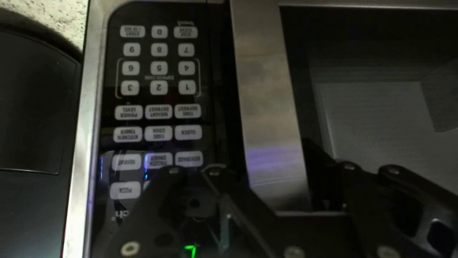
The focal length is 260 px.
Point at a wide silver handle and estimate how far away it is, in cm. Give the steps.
Position in the image: (262, 71)
Opposite edges: (240, 109), (294, 100)
Size in pixels = sqrt((294 - 240)^2 + (109 - 100)^2) = 55 px
Actual size: about 3.1 cm
Distance = focal length * actual size / size in pixels = 260 * 3.1 / 55 = 14.7 cm
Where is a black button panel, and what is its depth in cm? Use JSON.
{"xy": [159, 97], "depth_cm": 17.5}
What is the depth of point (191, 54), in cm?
18.9
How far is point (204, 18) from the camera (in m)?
0.202
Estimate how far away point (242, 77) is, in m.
0.146
